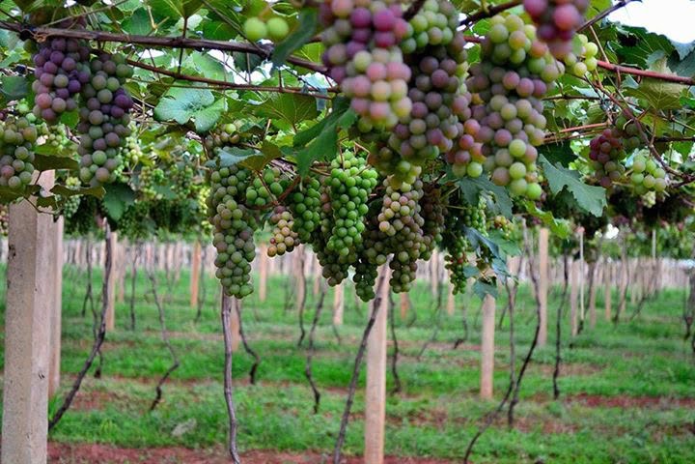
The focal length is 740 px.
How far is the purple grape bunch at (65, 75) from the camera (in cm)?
123.4
